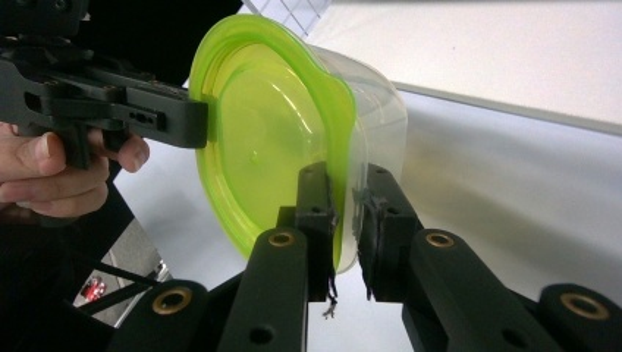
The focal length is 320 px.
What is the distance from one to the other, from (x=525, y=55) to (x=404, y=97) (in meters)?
0.082

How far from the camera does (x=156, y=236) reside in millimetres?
354

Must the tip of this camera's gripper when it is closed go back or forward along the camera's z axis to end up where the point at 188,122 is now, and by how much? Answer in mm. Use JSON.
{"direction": "forward", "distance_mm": 39}

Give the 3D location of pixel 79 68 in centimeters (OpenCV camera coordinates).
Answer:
(-13.8, -6.4, 18.9)

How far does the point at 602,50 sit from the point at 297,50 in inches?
7.45

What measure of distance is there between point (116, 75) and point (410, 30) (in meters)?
0.219

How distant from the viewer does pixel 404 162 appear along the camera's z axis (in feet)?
0.746

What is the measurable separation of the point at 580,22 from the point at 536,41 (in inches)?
0.88

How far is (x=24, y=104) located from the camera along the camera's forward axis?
0.149m

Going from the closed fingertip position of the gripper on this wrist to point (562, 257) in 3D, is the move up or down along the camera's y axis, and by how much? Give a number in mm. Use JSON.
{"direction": "down", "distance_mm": 34}

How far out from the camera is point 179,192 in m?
0.368

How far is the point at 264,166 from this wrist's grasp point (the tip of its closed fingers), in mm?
39

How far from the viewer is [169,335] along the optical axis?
46 mm

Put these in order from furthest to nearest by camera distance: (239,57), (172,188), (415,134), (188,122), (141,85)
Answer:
(172,188), (415,134), (141,85), (188,122), (239,57)

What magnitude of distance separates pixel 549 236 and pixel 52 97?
24.9 cm

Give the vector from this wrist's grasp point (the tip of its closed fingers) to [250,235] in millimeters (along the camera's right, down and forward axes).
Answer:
(-41, 25, 58)

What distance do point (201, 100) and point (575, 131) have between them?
8.03 inches

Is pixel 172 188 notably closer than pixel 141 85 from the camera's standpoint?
No

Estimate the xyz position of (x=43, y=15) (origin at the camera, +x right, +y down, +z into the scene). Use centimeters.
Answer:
(-15.6, -9.4, 18.5)

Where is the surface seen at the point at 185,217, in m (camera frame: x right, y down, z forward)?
(-0.134, 0.045, 0.341)

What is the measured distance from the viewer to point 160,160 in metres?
0.427

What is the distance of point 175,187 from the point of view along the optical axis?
0.378m

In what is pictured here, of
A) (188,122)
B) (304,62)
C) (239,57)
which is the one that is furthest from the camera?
(188,122)

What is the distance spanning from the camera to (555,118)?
18.0 centimetres

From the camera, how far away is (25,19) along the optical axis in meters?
0.178

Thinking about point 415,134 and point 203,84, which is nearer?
point 203,84

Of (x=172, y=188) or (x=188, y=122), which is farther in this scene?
(x=172, y=188)
